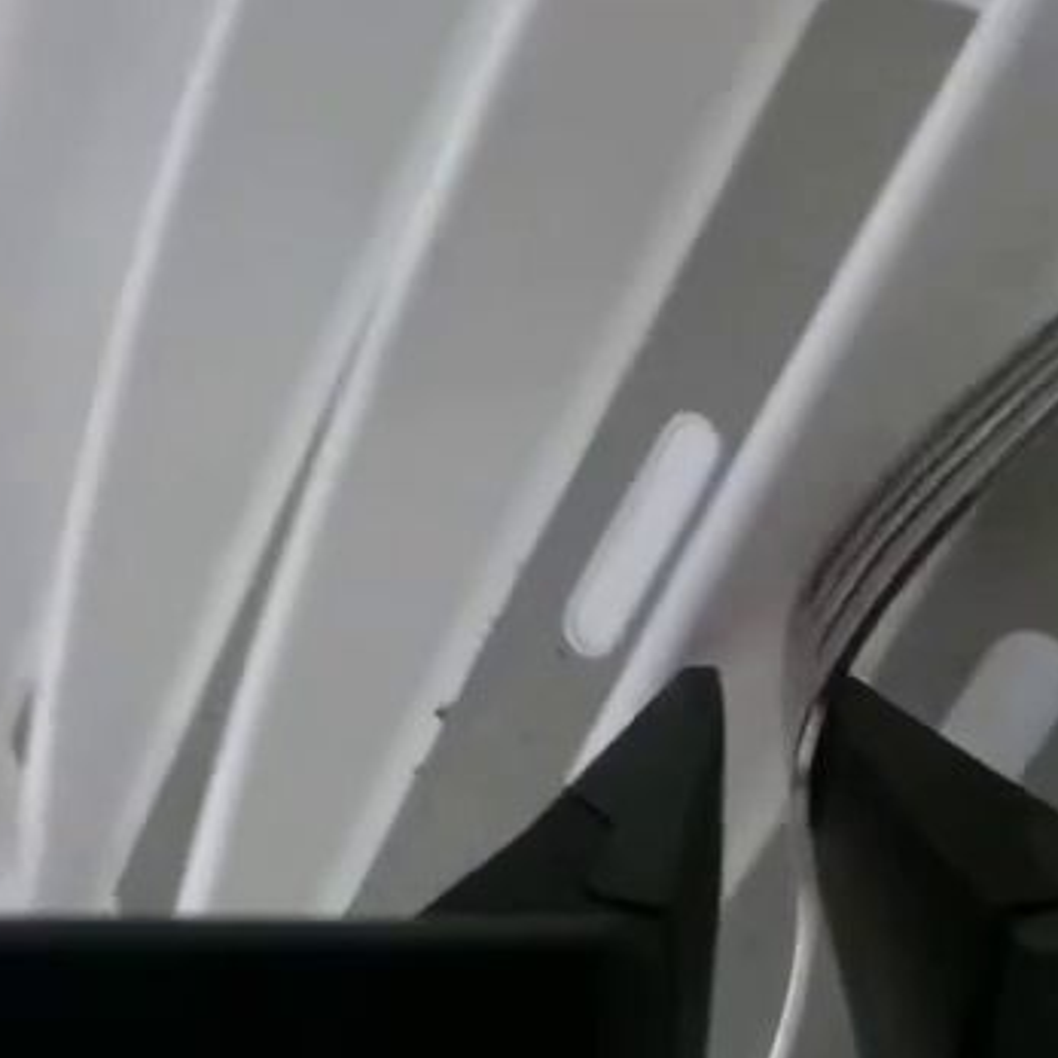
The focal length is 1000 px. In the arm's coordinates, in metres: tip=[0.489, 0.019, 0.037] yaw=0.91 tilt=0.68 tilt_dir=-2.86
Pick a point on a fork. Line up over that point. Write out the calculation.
Fork: pixel (1004, 410)
Spot straight below the gripper: (879, 687)
Gap right in the image ≈ 0.019 m
Gap up in the image ≈ 0.035 m
Image right, in the arm's axes = (cos(yaw), sin(yaw)) = (cos(0.91), sin(0.91)) = (0.614, 0.790)
Image up, in the arm's axes = (-sin(yaw), cos(yaw)) = (-0.790, 0.614)
Move = gap right · image right + gap up · image up = 0.019 · (0.614, 0.790) + 0.035 · (-0.790, 0.614) = (-0.016, 0.037) m
Goal = tip + move = (0.489, 0.019) + (-0.016, 0.037) = (0.473, 0.056) m
Length of the move = √((-0.016)² + 0.037²) = 0.040 m
Already lined up (within 0.02 m)? 0.040 ≥ 0.02, so no
